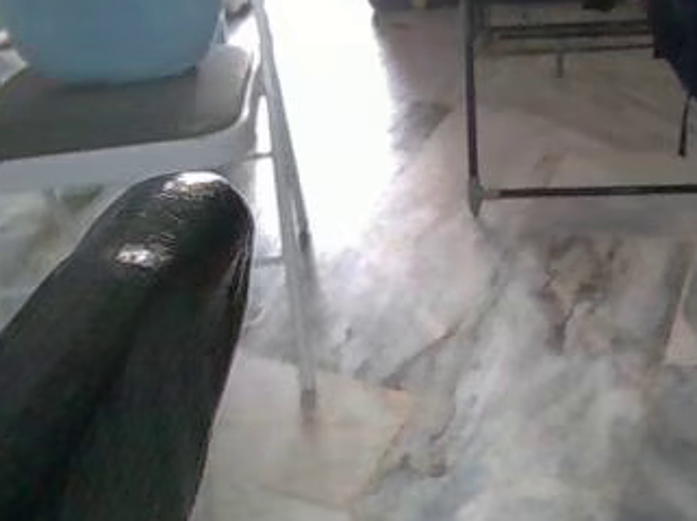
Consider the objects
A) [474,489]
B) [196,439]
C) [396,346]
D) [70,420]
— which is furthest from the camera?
[396,346]

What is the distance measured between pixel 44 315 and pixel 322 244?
4.856 ft

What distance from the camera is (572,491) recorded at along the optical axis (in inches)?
41.35

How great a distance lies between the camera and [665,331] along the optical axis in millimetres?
1252

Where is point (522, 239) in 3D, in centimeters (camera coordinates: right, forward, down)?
(29.5, 148.3, -3.4)

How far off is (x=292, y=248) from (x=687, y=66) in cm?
58.3

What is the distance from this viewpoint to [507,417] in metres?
1.164

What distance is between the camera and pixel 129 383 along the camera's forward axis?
7.3 cm

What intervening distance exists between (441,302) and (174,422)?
1302mm

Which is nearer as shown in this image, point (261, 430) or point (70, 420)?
point (70, 420)

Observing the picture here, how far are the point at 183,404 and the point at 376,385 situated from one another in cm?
117.8

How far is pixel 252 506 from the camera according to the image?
3.657 ft

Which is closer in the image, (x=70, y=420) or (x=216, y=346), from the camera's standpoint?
(x=70, y=420)

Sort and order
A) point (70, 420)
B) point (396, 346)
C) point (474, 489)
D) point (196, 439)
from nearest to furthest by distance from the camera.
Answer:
point (70, 420)
point (196, 439)
point (474, 489)
point (396, 346)

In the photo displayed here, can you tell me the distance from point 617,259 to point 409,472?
0.532 metres

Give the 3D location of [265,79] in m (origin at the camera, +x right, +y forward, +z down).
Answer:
(-0.111, 1.230, -0.249)

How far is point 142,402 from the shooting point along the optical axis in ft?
0.249

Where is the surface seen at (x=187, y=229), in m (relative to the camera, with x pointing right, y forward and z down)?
(-0.015, 0.089, -0.003)

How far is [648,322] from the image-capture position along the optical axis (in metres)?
1.275

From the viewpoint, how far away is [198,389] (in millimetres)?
89

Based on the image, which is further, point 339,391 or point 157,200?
point 339,391

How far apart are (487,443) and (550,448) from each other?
0.260 feet

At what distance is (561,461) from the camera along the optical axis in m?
1.089
